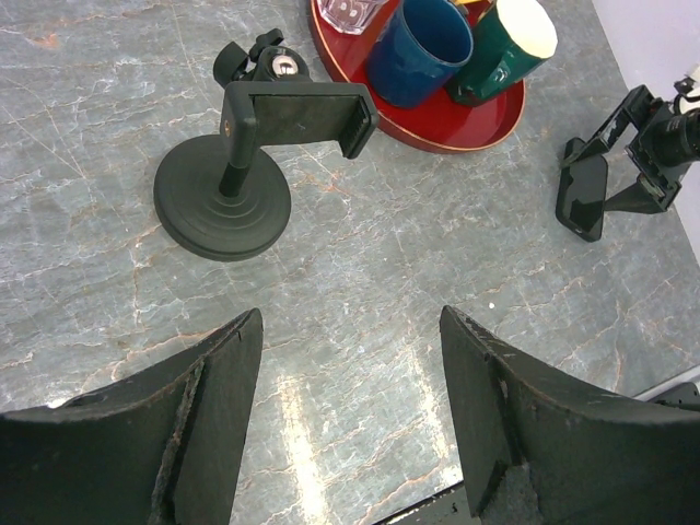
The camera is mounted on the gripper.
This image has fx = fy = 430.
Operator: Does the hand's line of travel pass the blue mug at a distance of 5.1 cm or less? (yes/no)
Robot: no
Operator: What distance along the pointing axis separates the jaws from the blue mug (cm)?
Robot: approximately 40.4 cm
